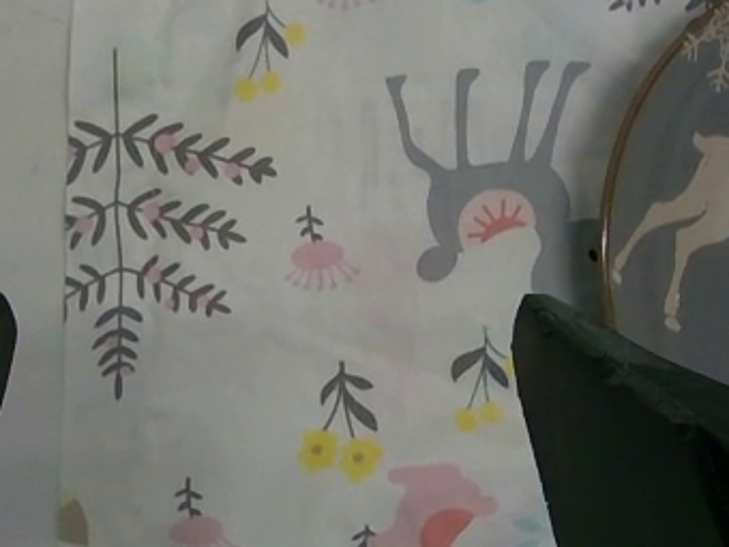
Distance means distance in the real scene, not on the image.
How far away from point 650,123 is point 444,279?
0.088m

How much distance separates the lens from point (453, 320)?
0.291 m

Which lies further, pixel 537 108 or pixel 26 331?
pixel 537 108

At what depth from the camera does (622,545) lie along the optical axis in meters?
0.106

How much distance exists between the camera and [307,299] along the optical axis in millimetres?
285

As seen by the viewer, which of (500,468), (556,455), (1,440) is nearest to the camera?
(556,455)

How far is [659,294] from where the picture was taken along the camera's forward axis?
0.966 feet

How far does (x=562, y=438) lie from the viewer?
5.04 inches

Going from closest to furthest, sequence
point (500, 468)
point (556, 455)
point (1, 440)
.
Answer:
1. point (556, 455)
2. point (1, 440)
3. point (500, 468)

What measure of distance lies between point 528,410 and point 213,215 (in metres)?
0.161

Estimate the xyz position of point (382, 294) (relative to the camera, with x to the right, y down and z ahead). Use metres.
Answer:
(0.006, 0.007, 0.288)

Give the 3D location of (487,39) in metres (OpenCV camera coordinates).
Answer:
(0.043, -0.082, 0.293)

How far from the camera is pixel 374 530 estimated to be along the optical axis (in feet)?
0.949

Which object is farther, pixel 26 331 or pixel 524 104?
pixel 524 104

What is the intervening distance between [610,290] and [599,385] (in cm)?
18.2

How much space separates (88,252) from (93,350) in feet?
0.109

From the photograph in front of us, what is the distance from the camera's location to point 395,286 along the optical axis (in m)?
0.289

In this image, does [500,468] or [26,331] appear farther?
[500,468]

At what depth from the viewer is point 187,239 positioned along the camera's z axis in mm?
279

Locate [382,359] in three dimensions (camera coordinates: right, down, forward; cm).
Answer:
(0.6, 2.9, 28.9)

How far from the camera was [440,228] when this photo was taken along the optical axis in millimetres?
290

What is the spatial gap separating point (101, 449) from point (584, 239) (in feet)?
0.587
